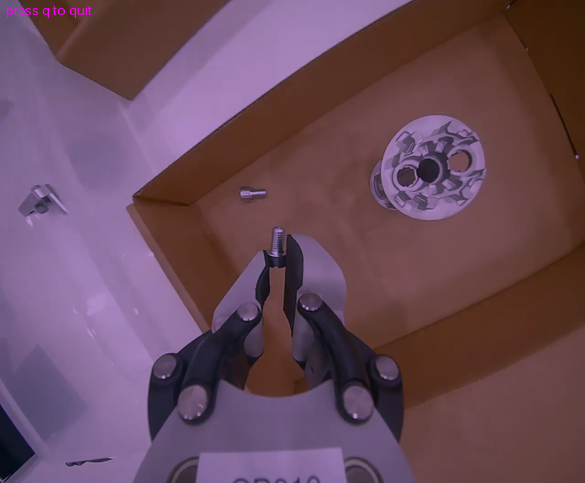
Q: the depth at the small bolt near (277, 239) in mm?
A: 125 millimeters.
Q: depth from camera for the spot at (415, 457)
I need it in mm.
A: 138 millimeters.
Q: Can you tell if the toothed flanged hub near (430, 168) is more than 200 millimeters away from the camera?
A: No.
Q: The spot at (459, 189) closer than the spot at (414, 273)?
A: Yes.
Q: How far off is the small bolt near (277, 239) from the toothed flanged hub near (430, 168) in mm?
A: 98 millimeters.
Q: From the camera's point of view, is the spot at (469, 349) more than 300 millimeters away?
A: No.
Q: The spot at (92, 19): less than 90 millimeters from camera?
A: No.
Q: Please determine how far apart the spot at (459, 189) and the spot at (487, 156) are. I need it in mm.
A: 81 millimeters.
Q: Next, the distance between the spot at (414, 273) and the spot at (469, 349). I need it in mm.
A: 65 millimeters.
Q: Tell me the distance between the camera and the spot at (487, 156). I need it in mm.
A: 163 millimeters.
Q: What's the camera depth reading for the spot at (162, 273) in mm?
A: 223 millimeters.
